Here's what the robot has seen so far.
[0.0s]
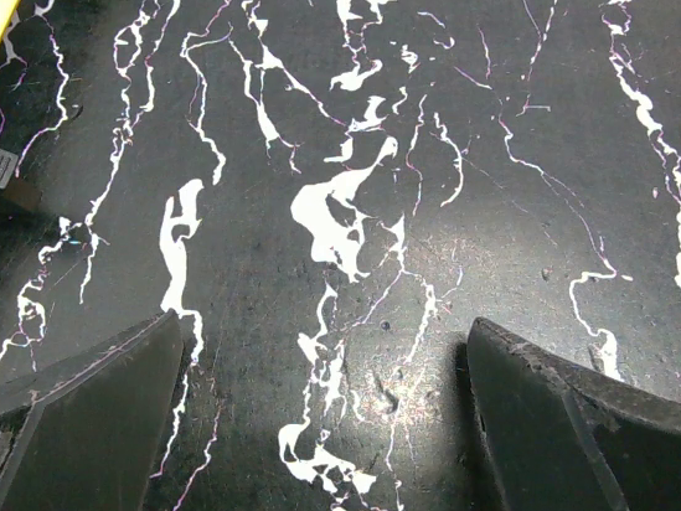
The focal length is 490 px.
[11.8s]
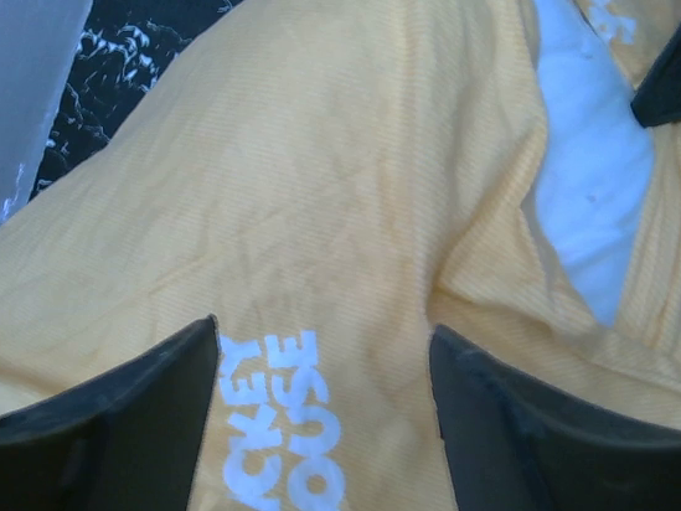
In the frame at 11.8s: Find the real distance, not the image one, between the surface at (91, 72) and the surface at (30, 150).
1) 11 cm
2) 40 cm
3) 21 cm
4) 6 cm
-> 1) 11 cm
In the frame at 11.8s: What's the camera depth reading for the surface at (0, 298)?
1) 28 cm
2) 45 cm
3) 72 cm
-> 1) 28 cm
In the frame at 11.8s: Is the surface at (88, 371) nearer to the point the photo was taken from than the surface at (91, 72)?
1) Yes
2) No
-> 1) Yes
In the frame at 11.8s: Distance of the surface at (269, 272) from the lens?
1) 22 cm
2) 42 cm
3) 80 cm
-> 1) 22 cm
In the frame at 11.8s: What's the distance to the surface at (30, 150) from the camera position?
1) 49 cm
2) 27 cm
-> 1) 49 cm
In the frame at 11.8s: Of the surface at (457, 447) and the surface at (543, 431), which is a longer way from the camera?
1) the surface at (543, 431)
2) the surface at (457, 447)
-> 2) the surface at (457, 447)
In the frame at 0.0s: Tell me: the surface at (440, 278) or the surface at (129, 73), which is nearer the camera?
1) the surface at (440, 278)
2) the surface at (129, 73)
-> 1) the surface at (440, 278)
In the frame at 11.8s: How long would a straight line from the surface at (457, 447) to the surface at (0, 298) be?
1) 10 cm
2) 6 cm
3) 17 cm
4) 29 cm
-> 4) 29 cm
